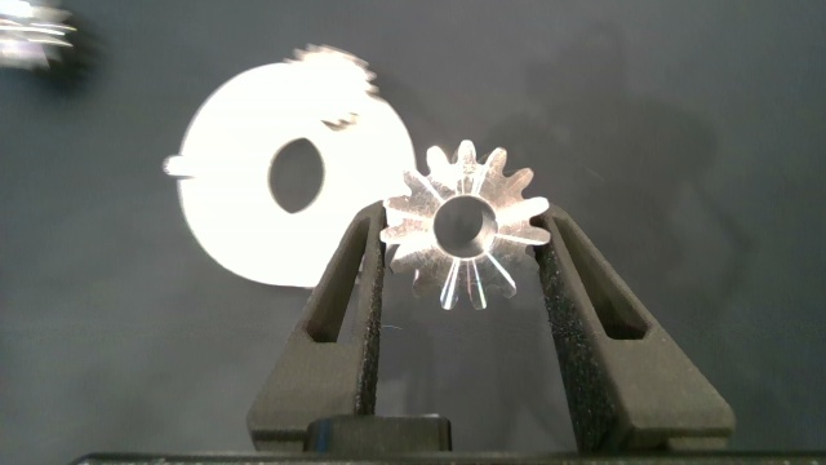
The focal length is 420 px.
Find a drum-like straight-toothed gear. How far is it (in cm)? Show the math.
Position in the image: (466, 266)
Opposite edges: (417, 294), (502, 171)
Size in the image = sqrt((502 - 417)^2 + (294 - 171)^2) = 150 px
True size: about 3.7 cm
Depth = focal length * true size / size in the image = 420 * 3.7 / 150 = 10.4 cm
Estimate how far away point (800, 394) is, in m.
0.244
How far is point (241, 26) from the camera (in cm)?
27.4
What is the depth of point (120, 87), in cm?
28.0
